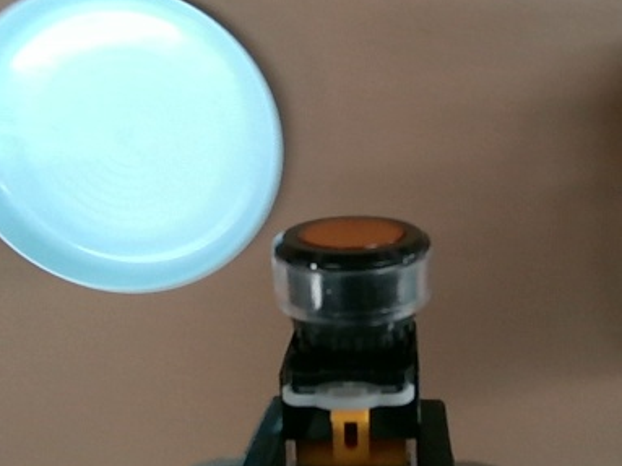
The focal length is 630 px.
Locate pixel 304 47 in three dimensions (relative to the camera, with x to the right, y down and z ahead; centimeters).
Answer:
(-0.3, -11.5, 39.0)

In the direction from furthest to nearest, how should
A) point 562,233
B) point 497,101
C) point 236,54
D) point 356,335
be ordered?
point 562,233
point 497,101
point 236,54
point 356,335

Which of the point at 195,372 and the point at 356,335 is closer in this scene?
the point at 356,335

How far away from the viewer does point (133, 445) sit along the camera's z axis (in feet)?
1.556

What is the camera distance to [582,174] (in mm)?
421

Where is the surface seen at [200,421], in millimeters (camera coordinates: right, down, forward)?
(-78, 136, 471)

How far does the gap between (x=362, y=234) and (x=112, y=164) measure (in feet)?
0.972

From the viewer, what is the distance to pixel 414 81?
1.306 feet

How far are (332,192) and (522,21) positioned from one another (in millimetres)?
166

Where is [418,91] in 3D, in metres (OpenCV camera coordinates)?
(0.069, -0.092, 0.400)

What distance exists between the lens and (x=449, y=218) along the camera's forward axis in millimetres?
428

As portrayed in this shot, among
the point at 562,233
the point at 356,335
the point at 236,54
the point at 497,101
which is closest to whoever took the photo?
the point at 356,335

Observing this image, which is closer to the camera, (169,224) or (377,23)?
(377,23)

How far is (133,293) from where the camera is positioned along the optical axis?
1.433 ft

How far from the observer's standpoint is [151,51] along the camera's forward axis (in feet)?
1.249

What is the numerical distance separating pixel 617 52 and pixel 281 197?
0.244m

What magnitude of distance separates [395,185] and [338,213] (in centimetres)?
4.2

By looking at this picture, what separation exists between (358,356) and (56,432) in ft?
1.319

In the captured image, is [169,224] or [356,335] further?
[169,224]

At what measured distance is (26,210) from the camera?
40.9cm

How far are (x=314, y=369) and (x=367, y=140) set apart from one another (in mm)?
295

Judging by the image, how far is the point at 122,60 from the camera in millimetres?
383

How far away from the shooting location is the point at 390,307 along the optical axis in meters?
0.127
